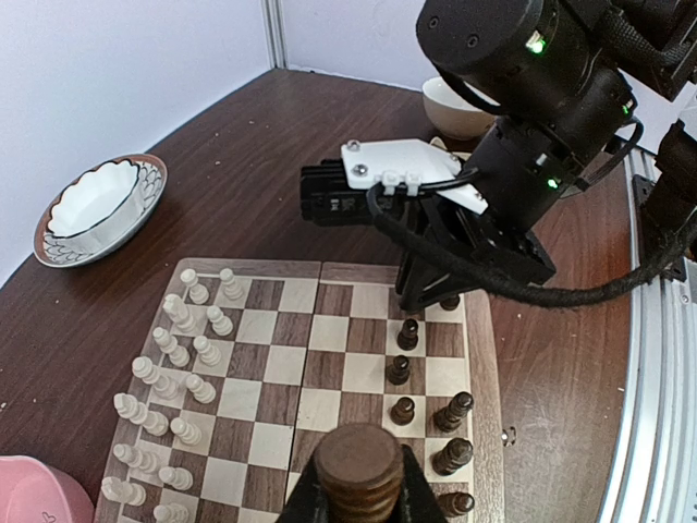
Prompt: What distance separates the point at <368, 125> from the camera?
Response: Close to 0.513 metres.

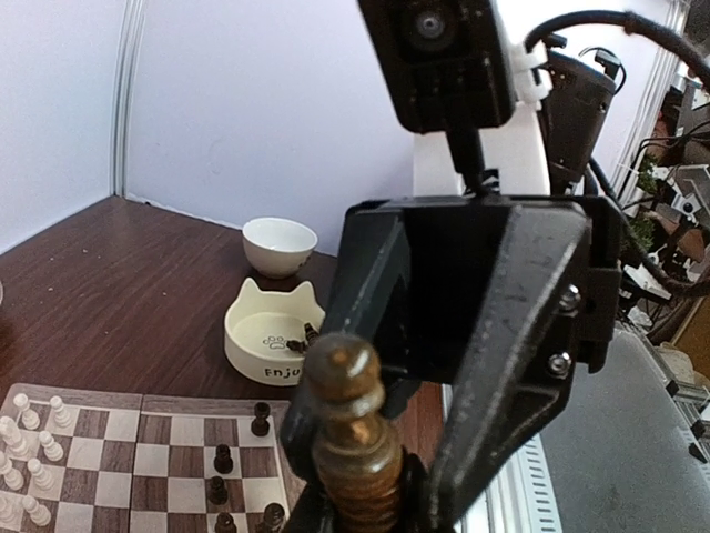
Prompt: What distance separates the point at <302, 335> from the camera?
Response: Close to 0.450 metres.

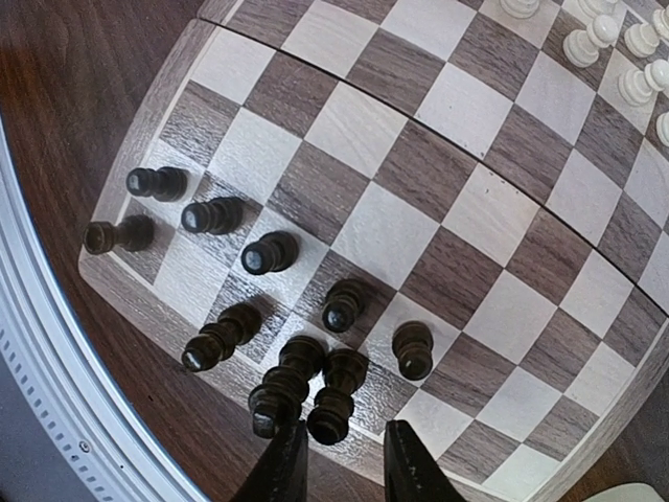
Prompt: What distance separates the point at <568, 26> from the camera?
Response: Close to 0.112 metres.

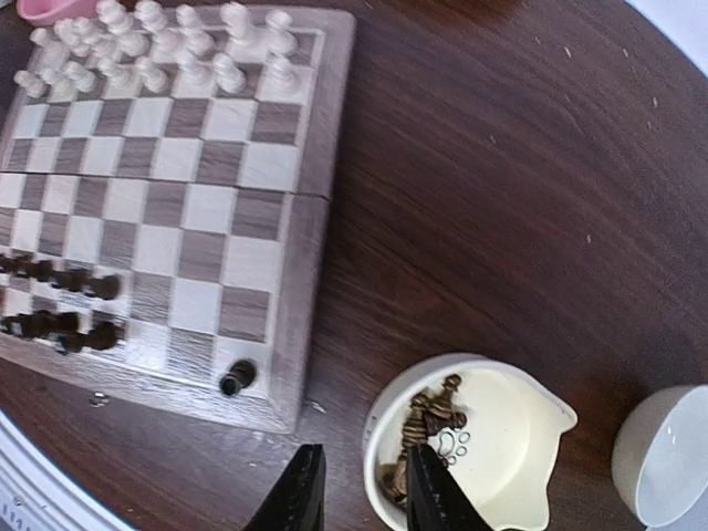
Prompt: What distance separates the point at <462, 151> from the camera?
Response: Close to 0.251 metres.

